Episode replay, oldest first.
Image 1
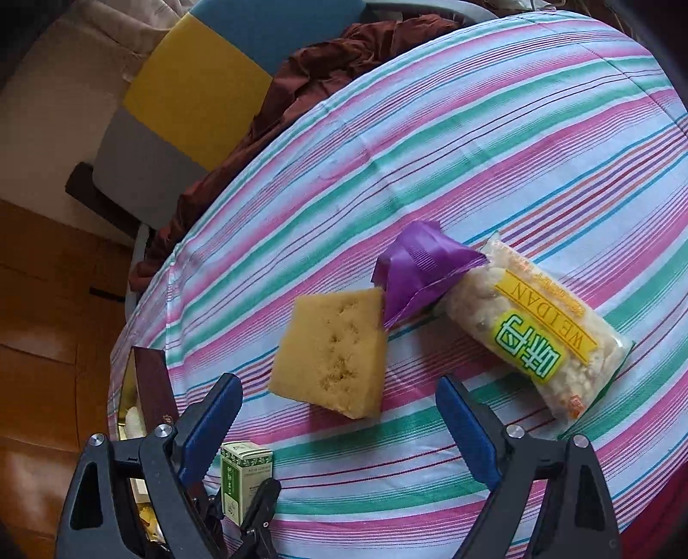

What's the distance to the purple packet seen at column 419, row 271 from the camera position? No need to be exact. The estimated depth of the purple packet seen at column 419, row 271 from the camera is 11 cm.
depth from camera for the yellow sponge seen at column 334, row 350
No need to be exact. The distance from the camera to the yellow sponge seen at column 334, row 350 comes out to 14 cm.
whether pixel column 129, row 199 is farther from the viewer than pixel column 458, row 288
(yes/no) Yes.
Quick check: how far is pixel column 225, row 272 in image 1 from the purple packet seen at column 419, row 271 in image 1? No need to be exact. Pixel column 225, row 272 in image 1 and the purple packet seen at column 419, row 271 in image 1 are 22 cm apart.
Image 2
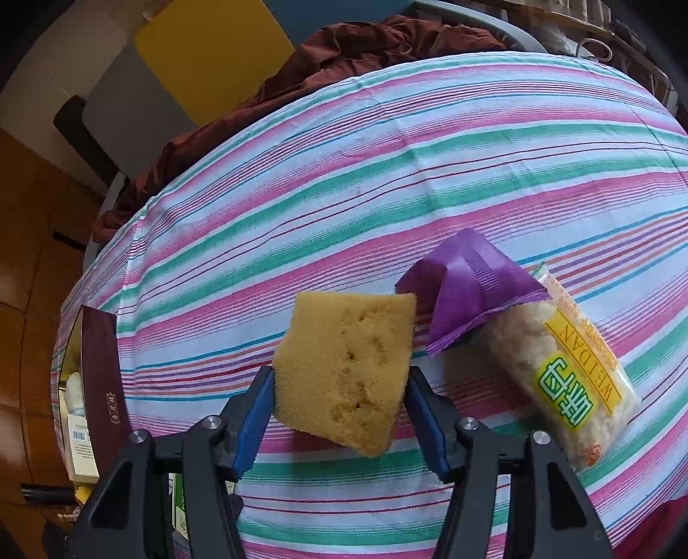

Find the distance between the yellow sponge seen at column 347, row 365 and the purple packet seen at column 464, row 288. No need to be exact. Between the yellow sponge seen at column 347, row 365 and the purple packet seen at column 464, row 288, the distance is 5 cm.
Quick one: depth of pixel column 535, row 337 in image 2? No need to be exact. Pixel column 535, row 337 in image 2 appears at a camera distance of 9 cm.
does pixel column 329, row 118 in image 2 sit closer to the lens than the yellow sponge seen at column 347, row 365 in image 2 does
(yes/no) No.
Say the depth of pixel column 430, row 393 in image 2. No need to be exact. Pixel column 430, row 393 in image 2 lies at roughly 9 cm from the camera.
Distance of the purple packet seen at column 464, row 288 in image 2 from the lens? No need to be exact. Looking through the camera, the purple packet seen at column 464, row 288 in image 2 is about 9 cm away.
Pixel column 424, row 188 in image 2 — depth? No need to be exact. Pixel column 424, row 188 in image 2 is at a depth of 15 cm.
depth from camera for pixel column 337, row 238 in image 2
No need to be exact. From the lens, pixel column 337, row 238 in image 2 is about 16 cm away.
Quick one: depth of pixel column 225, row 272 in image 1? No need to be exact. The distance from the camera to pixel column 225, row 272 in image 1 is 27 cm.
